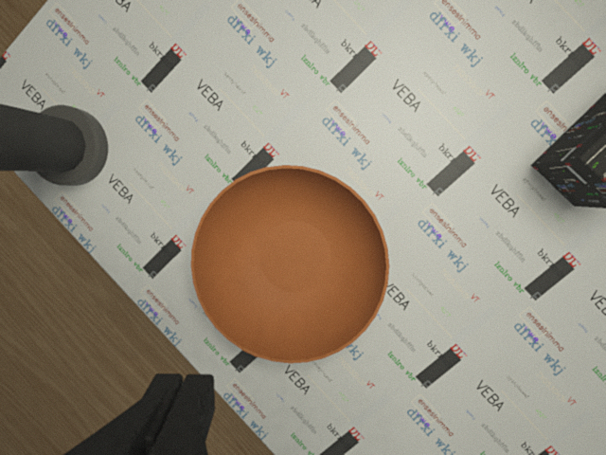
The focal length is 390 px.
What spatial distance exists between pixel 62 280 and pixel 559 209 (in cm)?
125.6

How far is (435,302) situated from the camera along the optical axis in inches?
17.01

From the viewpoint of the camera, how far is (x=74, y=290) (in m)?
1.17

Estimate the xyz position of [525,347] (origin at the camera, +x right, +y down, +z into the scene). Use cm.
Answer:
(24.0, 12.9, 42.5)

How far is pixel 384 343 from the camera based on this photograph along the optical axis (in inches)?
17.42

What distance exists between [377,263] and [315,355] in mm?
110

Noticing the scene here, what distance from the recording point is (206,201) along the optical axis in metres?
0.45

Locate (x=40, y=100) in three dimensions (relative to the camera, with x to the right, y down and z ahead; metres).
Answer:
(-0.308, -0.149, 0.463)

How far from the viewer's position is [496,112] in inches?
16.04

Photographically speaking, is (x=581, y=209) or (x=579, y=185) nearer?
(x=579, y=185)

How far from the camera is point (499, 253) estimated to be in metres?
0.42

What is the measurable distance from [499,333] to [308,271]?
0.712ft

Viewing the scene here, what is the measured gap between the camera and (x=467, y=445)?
44.2 centimetres

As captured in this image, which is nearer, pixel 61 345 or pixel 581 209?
pixel 581 209

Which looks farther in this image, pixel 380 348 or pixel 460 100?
pixel 380 348

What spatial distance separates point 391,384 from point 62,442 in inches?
49.15

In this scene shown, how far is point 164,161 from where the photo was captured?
0.45m

